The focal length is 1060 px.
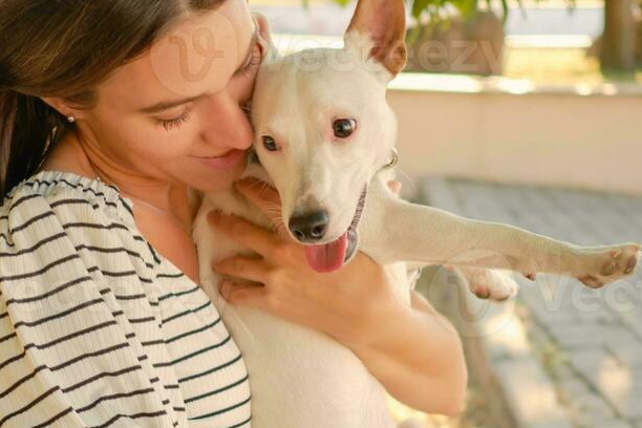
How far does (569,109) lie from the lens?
10012 mm

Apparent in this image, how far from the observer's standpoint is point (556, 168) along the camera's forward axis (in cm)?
1011

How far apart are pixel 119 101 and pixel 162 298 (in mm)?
332

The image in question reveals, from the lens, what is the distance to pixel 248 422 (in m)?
1.84

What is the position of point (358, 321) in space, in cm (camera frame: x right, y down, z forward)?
(7, 22, 213)

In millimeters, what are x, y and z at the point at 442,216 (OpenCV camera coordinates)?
(258, 8, 2298)

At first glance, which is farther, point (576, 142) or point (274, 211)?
point (576, 142)

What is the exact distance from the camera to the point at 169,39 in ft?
5.75

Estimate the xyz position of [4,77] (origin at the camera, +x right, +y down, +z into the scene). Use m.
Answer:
(-0.53, -0.23, 1.79)

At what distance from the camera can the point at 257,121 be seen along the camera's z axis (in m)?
2.17

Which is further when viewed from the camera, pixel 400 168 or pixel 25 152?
pixel 400 168

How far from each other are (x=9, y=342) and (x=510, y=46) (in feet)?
53.2

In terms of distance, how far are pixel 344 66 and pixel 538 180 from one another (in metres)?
8.07

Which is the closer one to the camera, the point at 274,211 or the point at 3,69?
the point at 3,69

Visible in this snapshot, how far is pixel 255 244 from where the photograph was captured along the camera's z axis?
210 centimetres

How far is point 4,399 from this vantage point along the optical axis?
4.93ft

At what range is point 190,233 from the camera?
2.14 metres

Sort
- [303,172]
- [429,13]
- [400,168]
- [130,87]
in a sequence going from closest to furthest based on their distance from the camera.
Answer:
[130,87], [303,172], [429,13], [400,168]

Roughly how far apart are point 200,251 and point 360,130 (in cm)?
43

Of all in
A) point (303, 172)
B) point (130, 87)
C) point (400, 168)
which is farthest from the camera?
point (400, 168)

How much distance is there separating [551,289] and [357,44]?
176 inches

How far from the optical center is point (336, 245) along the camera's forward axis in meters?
2.11

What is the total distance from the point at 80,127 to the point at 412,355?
0.86m
